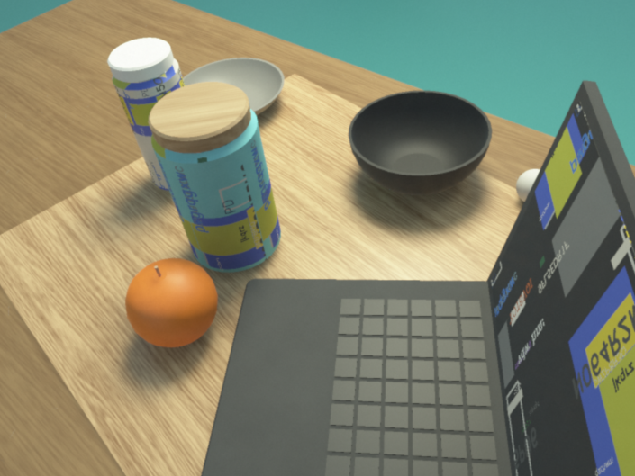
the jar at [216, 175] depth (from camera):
44.5 centimeters.
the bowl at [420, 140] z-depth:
62.3 centimeters.
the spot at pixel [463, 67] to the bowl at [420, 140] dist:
162.9 centimeters.
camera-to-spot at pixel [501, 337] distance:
42.5 centimeters.
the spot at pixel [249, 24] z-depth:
252.7 centimeters.
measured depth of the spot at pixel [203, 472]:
39.4 centimeters.
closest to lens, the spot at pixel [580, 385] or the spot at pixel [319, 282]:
The spot at pixel [580, 385].
